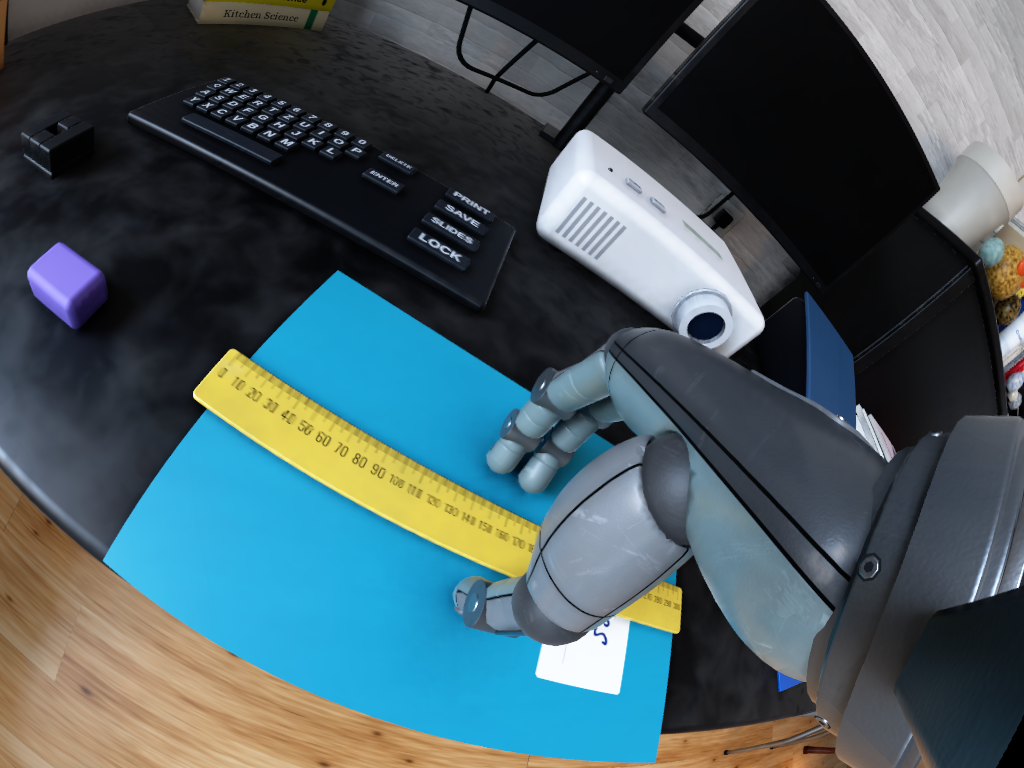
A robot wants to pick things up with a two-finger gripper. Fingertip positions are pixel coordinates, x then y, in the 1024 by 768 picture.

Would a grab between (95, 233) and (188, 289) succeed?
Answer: No

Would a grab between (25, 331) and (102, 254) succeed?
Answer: Yes

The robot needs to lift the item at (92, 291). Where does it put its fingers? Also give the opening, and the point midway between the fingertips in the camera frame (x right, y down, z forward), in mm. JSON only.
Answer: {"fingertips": [[38, 326], [99, 265]], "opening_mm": 51, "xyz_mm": [-235, -48, 126]}

